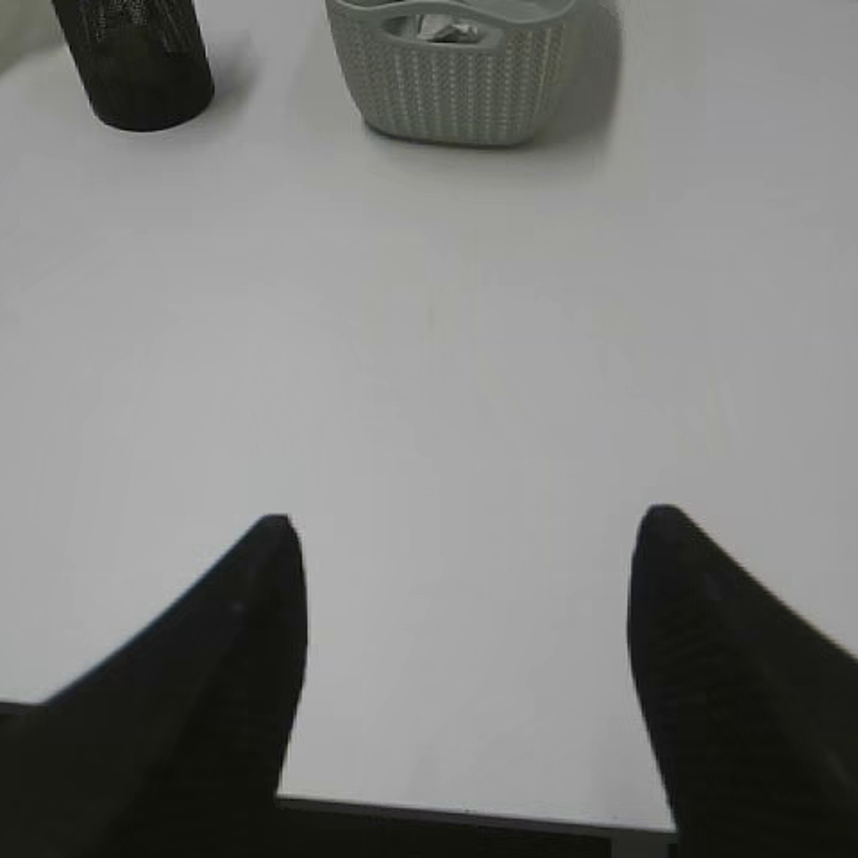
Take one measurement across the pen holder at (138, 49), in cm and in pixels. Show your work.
Physical size ≈ 7.4 cm
Edge pixels: (80, 72), (203, 41)
Apparent size = √((203 − 80)² + (72 − 41)²) = 127 px
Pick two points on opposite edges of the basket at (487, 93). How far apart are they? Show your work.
Physical size ≈ 13.1 cm
Edge pixels: (344, 73), (571, 73)
Apparent size = 571 − 344 = 227 px
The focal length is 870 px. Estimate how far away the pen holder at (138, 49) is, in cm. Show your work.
Depth = focal length × physical size ÷ apparent size = 870 × 7.4 ÷ 127 = 50.7 cm
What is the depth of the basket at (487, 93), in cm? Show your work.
Depth = focal length × physical size ÷ apparent size = 870 × 13.1 ÷ 227 = 50.2 cm
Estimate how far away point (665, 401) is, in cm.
41.0
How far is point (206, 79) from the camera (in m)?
0.554
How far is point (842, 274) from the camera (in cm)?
46.4
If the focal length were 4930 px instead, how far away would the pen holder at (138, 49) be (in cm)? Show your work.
Depth = focal length × physical size ÷ apparent size = 4930 × 7.4 ÷ 127 = 287.3 cm
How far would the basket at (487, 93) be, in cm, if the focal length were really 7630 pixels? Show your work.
Depth = focal length × physical size ÷ apparent size = 7630 × 13.1 ÷ 227 = 440.3 cm
